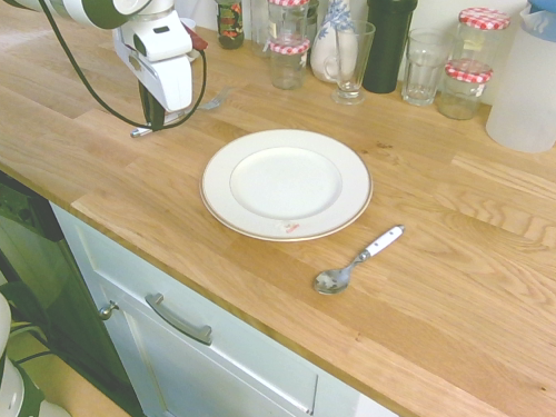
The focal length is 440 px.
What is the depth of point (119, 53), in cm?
71.5
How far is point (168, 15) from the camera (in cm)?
60.0
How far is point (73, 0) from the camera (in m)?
0.475
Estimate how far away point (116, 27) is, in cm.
51.1
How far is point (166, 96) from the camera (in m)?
0.605
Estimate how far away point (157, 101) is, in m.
0.699
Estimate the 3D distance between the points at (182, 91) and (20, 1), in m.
0.215
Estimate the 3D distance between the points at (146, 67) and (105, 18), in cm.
15.0
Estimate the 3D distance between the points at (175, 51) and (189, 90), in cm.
6.1
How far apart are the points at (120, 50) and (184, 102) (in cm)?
16.9
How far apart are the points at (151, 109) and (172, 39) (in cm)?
15.5
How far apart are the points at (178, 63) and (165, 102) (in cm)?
5.9
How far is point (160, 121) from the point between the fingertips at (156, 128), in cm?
2.3
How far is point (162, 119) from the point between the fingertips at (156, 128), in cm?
2.8
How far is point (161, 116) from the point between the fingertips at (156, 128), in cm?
3.5
